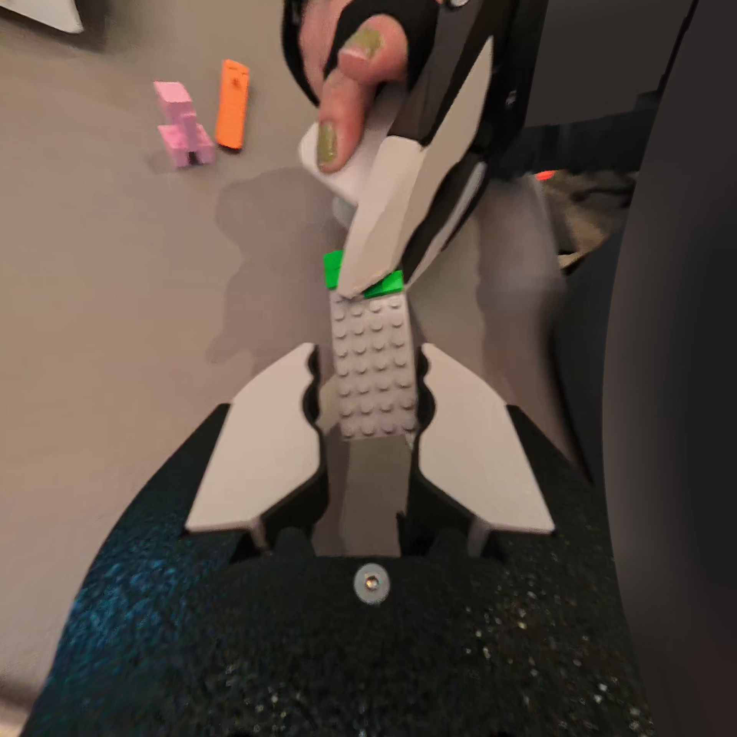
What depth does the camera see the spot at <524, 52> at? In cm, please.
The depth is 11.6cm.
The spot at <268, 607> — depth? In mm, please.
About 47mm.
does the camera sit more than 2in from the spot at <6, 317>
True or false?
true
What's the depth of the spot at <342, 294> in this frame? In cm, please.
Its depth is about 12.3cm.
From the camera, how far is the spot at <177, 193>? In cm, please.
I'd say 19.0cm.
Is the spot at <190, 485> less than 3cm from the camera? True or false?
false
